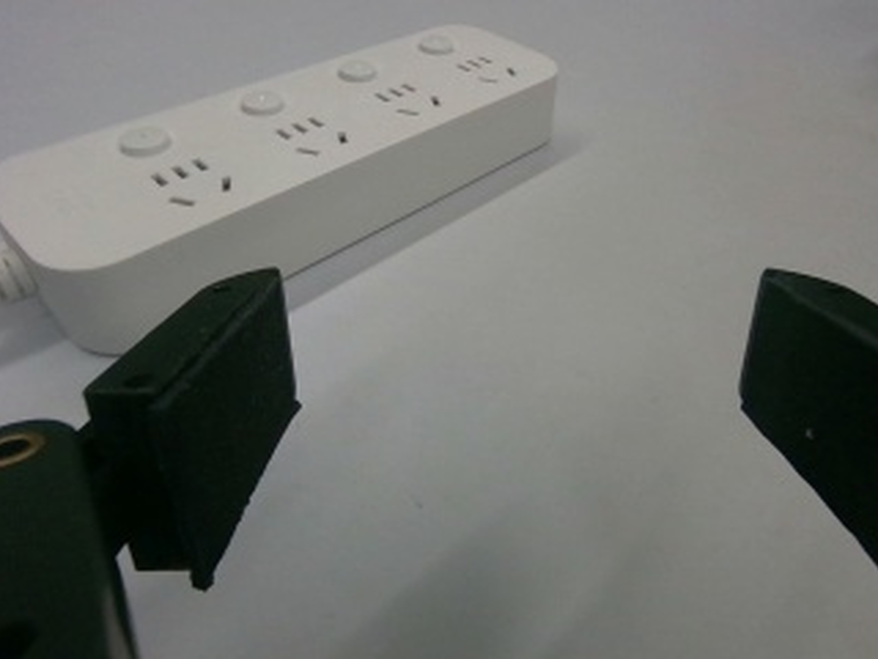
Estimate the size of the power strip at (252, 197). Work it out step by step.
True size ≈ 19.2 cm
Opposite edges: (28, 267), (552, 104)
Size in pixels = √((552 − 28)² + (267 − 104)²) = 549 px
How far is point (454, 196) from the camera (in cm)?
23.1
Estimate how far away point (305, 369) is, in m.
0.17
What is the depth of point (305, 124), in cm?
20.0
